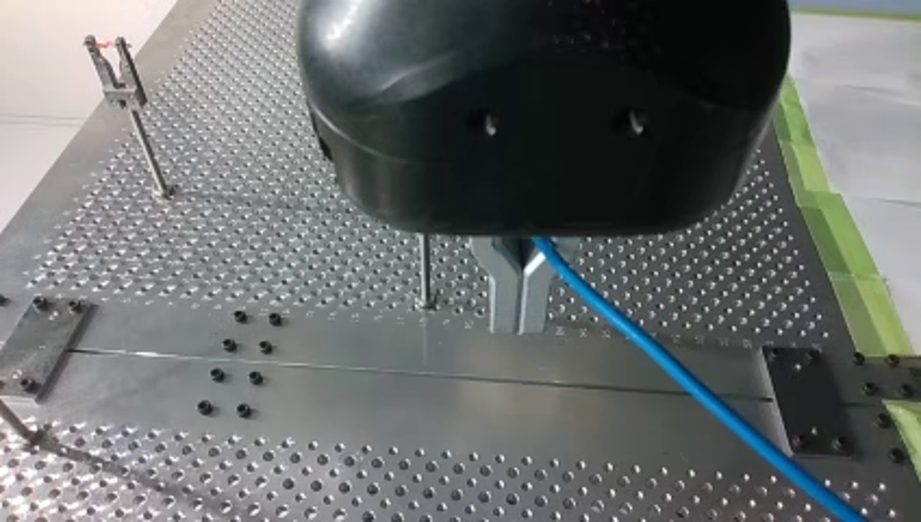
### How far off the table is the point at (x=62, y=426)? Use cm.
0.0cm

